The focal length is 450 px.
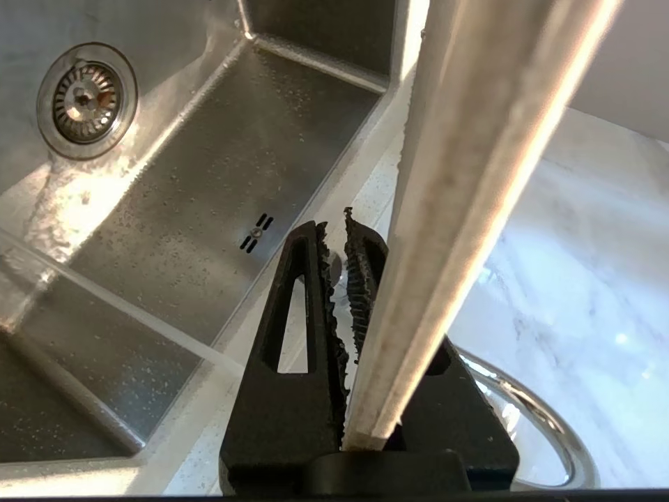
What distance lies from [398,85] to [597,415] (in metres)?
0.44

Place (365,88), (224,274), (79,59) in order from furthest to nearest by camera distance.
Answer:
1. (365,88)
2. (224,274)
3. (79,59)

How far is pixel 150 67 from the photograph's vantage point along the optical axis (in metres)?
0.47

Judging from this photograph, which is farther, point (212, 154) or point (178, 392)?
point (212, 154)

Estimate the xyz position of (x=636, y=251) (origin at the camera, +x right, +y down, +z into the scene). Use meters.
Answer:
(0.373, 0.000, 0.588)

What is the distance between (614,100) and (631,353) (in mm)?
352

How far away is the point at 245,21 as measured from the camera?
1.836ft

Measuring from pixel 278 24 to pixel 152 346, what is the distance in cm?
41.2

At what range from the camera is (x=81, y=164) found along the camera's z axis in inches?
17.30

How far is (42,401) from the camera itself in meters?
0.38

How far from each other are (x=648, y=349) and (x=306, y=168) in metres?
0.44

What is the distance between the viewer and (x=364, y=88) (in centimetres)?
56.7

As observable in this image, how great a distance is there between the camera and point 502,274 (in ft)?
1.91

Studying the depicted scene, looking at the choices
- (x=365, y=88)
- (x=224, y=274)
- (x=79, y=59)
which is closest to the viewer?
(x=79, y=59)

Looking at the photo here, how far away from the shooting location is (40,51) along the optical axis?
0.35 meters

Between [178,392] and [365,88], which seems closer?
[178,392]

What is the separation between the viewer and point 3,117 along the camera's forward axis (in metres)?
0.35

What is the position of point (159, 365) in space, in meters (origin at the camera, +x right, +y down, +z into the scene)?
(-0.180, 0.117, 0.441)

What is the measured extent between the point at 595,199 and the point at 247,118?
468 mm

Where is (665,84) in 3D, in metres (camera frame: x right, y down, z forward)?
(0.421, -0.214, 0.608)

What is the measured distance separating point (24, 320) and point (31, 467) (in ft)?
0.78

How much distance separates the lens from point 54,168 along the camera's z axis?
0.41 metres

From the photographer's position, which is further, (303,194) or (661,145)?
(661,145)
